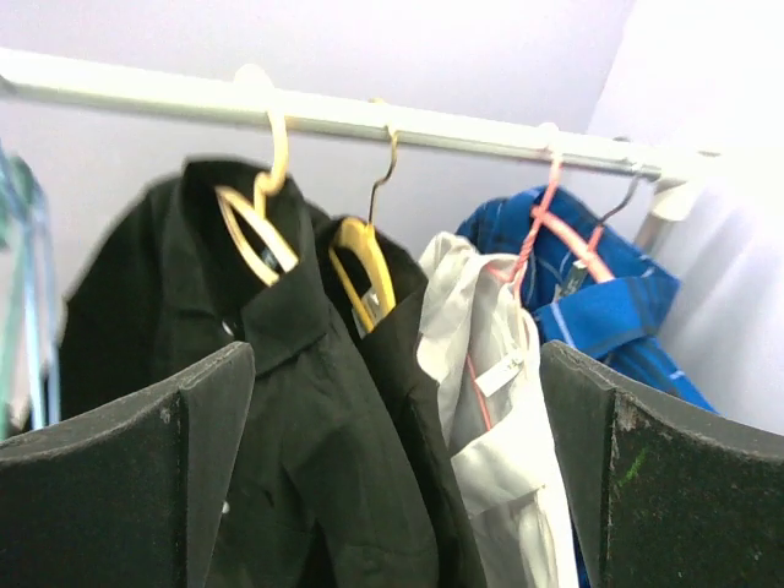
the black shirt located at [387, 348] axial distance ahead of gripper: 82 mm
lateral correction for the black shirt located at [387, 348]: Left by 6 mm
